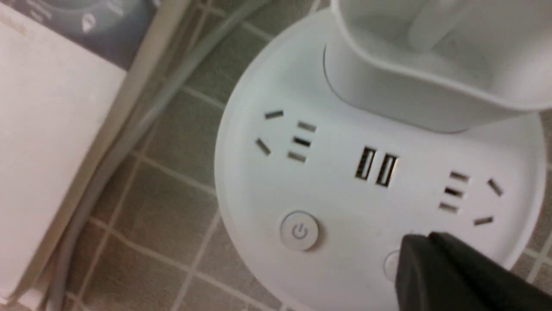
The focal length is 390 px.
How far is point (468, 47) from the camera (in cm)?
15.7
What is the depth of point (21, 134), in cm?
15.8
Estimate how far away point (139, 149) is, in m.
0.192
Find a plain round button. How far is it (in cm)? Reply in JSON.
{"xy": [299, 226], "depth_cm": 15.6}
